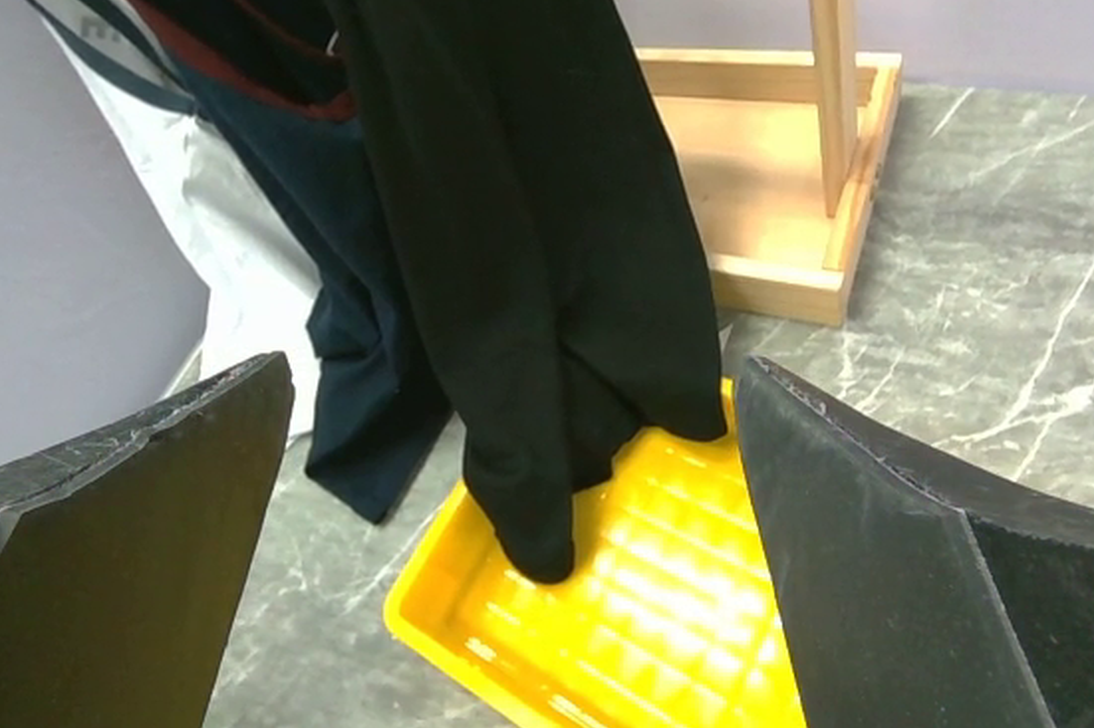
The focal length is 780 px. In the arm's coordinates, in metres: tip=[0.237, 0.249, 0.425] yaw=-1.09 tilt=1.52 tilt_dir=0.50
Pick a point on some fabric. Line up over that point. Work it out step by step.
Fabric: pixel (552, 262)
Where the gripper would land: (775, 704)
Gap right in the image ~ -0.094 m
Gap up in the image ~ 0.266 m
Image right, in the arm's axes = (cos(yaw), sin(yaw)) = (cos(-1.09), sin(-1.09)) = (0.462, -0.887)
Image up, in the arm's axes = (-sin(yaw), cos(yaw)) = (0.887, 0.462)
Move = gap right * image right + gap up * image up = -0.094 * (0.462, -0.887) + 0.266 * (0.887, 0.462) = (0.193, 0.206) m
Target = tip + move = (0.237, 0.249) + (0.193, 0.206) = (0.430, 0.455) m
Length of the move = sqrt(0.193**2 + 0.206**2) = 0.282 m
Already lined up (within 0.02 m)? 0.282 >= 0.02, so no
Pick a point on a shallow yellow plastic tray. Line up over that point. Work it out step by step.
Shallow yellow plastic tray: pixel (654, 659)
Where the gripper would land: (775, 704)
Gap right in the image ~ -0.071 m
Gap up in the image ~ 0.028 m
Image right, in the arm's axes = (cos(yaw), sin(yaw)) = (cos(-1.09), sin(-1.09)) = (0.462, -0.887)
Image up, in the arm's axes = (-sin(yaw), cos(yaw)) = (0.887, 0.462)
Move = gap right * image right + gap up * image up = -0.071 * (0.462, -0.887) + 0.028 * (0.887, 0.462) = (-0.008, 0.076) m
Target = tip + move = (0.237, 0.249) + (-0.008, 0.076) = (0.229, 0.325) m
Length of the move = sqrt((-0.008)**2 + 0.076**2) = 0.076 m
Already lined up (within 0.02 m)? 0.076 >= 0.02, so no
